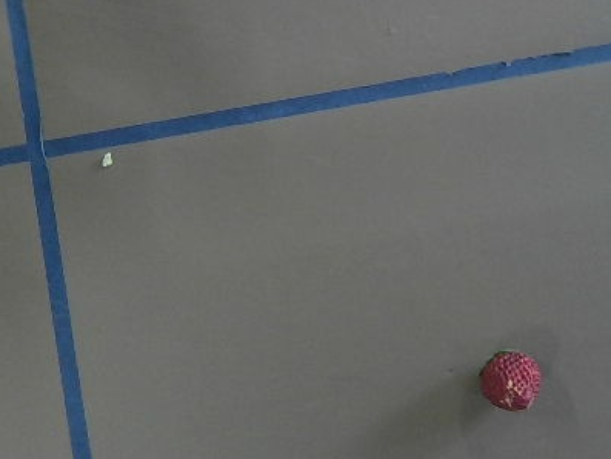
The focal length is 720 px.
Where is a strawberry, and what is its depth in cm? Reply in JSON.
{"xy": [511, 376], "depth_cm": 36.1}
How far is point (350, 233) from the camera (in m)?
0.39
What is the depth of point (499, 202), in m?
0.39
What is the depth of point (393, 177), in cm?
39.5
